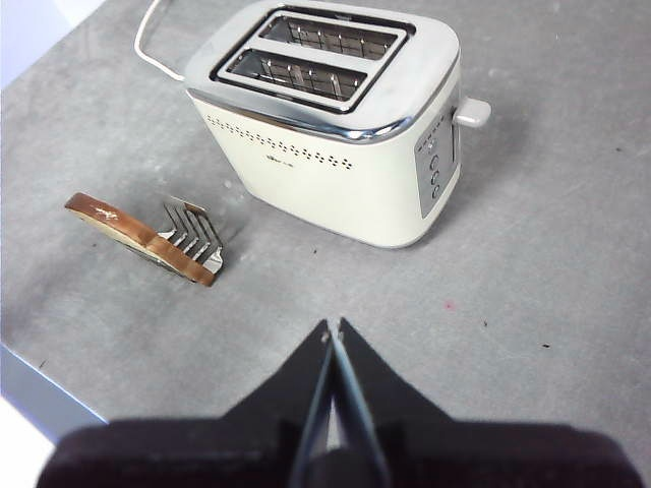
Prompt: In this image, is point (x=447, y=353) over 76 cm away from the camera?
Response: nope

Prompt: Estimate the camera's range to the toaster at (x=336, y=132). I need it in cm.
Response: 35.3

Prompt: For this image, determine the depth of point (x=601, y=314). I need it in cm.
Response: 40.7

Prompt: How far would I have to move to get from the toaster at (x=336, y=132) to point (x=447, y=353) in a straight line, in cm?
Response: 22.2

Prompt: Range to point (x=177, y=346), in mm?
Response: 485

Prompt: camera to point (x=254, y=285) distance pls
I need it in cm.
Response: 50.5

